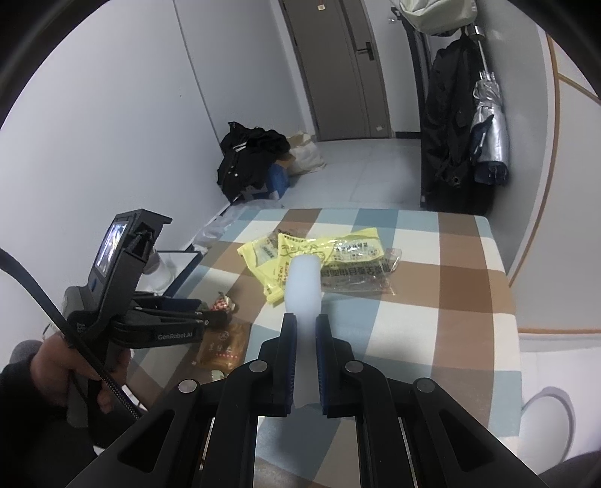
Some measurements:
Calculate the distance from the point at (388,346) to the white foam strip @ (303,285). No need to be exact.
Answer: about 0.11 metres
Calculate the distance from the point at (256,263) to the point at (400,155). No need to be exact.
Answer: about 1.75 metres
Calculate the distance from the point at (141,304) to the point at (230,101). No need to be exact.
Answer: about 1.53 metres
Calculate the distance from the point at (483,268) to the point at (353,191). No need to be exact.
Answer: about 1.15 metres
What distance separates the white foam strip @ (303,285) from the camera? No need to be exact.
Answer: about 0.15 metres
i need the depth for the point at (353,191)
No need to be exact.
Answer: about 1.28 metres
